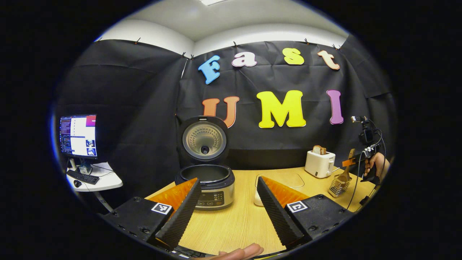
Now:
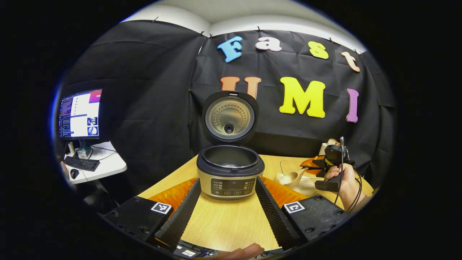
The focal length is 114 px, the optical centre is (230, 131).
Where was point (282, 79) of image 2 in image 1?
[258, 95]
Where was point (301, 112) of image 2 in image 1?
[280, 124]
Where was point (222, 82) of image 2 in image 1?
[204, 105]
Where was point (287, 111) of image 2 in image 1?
[267, 126]
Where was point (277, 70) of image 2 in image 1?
[253, 86]
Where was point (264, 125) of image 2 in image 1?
[246, 143]
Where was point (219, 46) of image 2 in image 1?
[199, 67]
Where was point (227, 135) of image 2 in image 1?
[204, 155]
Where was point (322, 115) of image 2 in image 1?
[303, 124]
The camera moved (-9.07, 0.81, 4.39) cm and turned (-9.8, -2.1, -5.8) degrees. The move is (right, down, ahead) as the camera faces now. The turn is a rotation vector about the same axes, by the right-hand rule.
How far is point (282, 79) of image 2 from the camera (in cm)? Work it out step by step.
Match in image 1: (258, 95)
Lens distortion: too large to triangulate
Depth by eye ≈ 64.1 cm
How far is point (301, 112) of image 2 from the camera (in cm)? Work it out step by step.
Match in image 1: (280, 124)
Lens distortion: too large to triangulate
Depth by eye ≈ 62.0 cm
